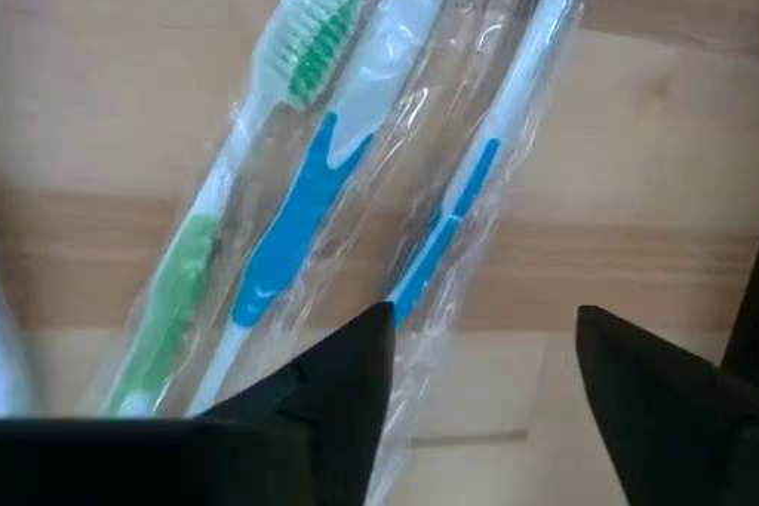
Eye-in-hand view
How far away along the pointing direction is the blue toothbrush at (301, 195) from the gripper fingertips? (in inches)
Answer:
Approximately 1.0 inches.
Am I, at my fingertips, closer than 4 inches to the green toothbrush at (175, 293)?
Answer:
yes
Can you confirm the blue toothbrush at (301, 195) lies to the right of the end effector?
Answer:
no
